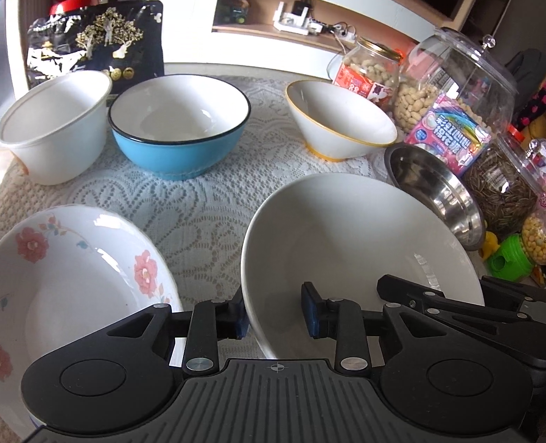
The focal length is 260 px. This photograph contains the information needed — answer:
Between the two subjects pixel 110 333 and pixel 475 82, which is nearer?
pixel 110 333

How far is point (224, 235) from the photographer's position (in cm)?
23.3

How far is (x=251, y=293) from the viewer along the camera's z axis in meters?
0.11

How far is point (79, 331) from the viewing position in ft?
0.47

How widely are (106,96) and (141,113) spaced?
4.6 centimetres

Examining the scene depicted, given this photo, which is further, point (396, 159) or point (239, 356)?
point (396, 159)

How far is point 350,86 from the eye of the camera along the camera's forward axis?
1.380 ft

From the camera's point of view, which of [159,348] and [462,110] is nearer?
[159,348]

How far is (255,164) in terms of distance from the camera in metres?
0.30

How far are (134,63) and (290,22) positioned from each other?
1.73 m

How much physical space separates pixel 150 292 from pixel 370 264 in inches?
6.29

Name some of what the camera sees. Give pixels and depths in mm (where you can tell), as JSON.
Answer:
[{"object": "blue bowl", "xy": [179, 127], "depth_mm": 273}, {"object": "cone-shaped white bowl", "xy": [340, 120], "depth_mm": 364}, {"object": "plain white tub", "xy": [55, 127]}, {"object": "large white bowl", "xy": [356, 246], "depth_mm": 186}, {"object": "lace-covered tabletop", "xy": [212, 204]}, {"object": "floral plate", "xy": [76, 274], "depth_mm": 168}]

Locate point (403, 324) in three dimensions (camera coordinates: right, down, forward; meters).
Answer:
(0.044, 0.035, 0.076)

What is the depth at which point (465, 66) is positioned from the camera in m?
0.33

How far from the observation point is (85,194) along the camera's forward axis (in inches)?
8.63

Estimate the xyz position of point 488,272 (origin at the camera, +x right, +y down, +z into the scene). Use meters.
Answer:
(0.334, 0.077, 0.296)

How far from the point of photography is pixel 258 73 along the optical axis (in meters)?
1.44

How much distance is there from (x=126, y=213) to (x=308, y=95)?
0.918 feet
